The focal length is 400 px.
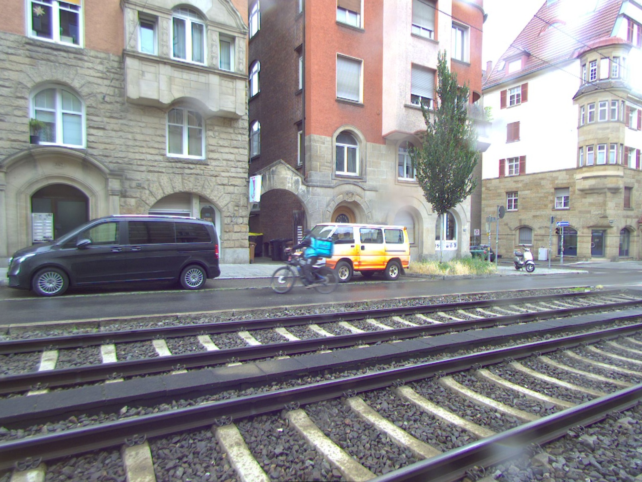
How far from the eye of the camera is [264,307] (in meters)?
7.65

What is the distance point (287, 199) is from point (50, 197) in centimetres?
981

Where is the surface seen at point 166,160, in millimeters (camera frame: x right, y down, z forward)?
(-5731, -2884, 14651)

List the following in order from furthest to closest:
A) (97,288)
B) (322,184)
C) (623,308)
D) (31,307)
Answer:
1. (322,184)
2. (97,288)
3. (623,308)
4. (31,307)

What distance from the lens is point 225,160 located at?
15.8m

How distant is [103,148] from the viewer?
13.6 meters

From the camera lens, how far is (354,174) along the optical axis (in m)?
19.1

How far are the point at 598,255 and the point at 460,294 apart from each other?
29448 mm

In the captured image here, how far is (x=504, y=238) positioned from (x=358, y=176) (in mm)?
25859

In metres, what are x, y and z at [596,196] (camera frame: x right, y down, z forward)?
(22.31, -3.47, 32.05)

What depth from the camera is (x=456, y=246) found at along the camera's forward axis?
76.3 feet

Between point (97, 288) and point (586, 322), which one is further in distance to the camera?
point (97, 288)

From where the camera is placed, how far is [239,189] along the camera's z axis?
1615cm

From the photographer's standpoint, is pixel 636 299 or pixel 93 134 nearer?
pixel 636 299

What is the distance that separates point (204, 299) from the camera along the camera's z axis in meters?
8.79

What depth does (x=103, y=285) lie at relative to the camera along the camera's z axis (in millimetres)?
9900

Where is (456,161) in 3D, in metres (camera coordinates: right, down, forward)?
(5.49, -3.09, 16.00)

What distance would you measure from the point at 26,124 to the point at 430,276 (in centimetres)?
1488

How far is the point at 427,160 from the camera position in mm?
16337

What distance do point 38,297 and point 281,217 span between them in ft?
41.4

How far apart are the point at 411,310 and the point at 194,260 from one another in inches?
234

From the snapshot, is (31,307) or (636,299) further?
(636,299)

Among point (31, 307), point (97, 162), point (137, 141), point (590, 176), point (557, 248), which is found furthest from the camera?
point (557, 248)
